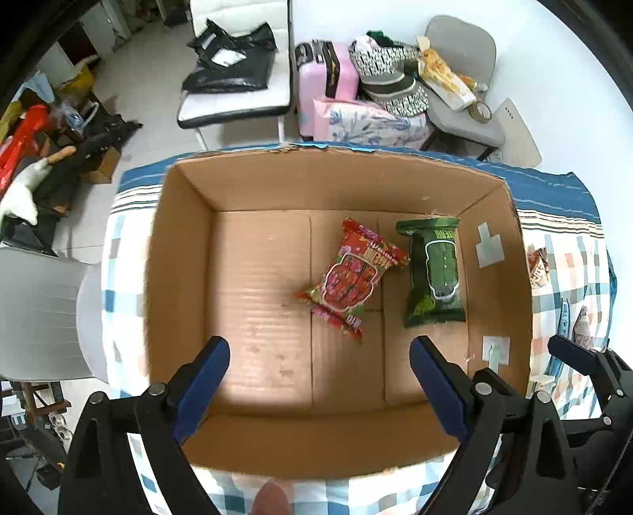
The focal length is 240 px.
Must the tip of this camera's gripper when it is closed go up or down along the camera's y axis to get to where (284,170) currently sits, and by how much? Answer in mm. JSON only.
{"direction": "up", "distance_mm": 121}

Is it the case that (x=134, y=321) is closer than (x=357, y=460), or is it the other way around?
(x=357, y=460)

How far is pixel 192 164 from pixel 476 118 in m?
1.088

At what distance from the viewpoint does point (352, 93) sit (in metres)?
0.762

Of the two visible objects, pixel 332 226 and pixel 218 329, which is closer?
pixel 218 329

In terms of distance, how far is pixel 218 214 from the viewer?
0.268m

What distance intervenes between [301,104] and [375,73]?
0.331m

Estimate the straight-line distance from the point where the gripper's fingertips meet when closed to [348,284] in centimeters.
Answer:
11.6

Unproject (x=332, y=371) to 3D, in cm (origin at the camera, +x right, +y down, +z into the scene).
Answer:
(1.5, 11.1, 24.7)

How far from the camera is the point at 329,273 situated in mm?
240

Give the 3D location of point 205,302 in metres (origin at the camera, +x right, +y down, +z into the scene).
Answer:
(-0.127, 0.037, 0.249)

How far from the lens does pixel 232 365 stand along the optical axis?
0.783 feet

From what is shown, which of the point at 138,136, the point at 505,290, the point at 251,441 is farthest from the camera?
the point at 138,136

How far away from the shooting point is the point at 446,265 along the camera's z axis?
0.224m

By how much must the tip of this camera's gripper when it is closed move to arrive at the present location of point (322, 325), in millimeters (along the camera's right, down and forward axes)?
(5, 26, 126)

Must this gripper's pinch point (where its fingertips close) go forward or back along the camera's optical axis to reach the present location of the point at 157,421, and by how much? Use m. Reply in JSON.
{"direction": "back", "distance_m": 0.079}

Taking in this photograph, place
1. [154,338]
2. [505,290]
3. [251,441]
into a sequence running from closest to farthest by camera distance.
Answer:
[154,338] < [251,441] < [505,290]

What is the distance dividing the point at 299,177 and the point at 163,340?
0.606 feet

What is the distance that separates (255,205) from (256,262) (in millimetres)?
65

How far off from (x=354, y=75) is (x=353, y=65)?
0.127ft

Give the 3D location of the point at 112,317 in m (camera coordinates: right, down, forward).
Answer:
(-0.275, 0.064, 0.233)

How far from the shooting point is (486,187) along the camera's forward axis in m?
0.210

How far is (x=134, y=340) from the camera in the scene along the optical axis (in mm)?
230

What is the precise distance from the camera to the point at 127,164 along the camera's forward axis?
3.467ft

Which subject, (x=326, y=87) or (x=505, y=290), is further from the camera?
(x=326, y=87)

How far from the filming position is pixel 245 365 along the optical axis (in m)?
0.240

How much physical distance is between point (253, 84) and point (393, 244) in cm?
79.2
